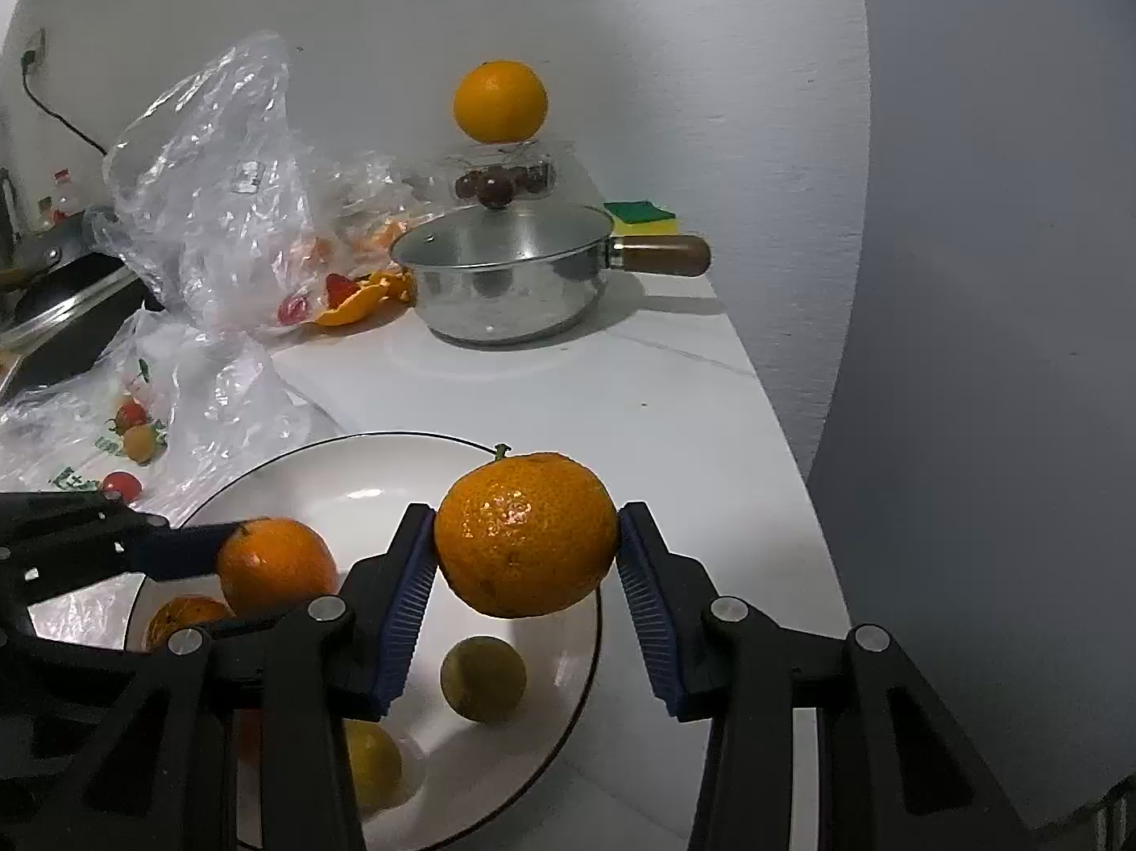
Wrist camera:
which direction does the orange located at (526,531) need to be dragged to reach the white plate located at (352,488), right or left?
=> Left
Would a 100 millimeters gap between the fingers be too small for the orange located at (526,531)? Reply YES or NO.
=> NO
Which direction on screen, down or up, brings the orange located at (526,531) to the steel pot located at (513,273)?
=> Up
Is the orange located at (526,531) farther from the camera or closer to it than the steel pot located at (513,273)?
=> Closer
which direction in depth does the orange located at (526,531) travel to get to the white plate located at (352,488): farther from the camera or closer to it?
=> Farther
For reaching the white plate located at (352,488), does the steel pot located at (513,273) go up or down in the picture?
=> Down
